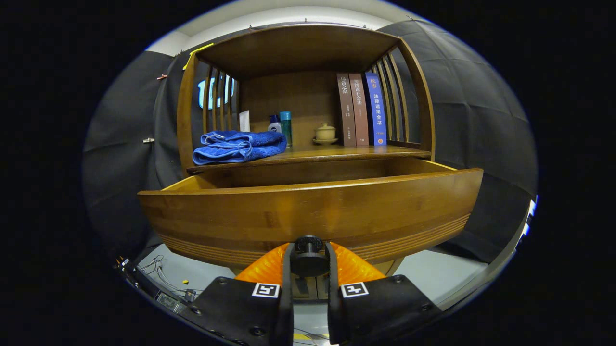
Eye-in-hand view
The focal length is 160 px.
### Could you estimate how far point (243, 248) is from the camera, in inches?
~6.0 inches

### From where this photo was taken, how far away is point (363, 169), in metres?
~0.390 metres

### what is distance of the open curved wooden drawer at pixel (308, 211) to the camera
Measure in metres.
~0.142 metres

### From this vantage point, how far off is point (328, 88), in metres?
~0.524 metres

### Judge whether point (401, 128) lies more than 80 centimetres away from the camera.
No

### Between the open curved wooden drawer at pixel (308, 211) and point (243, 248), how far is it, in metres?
~0.094 metres

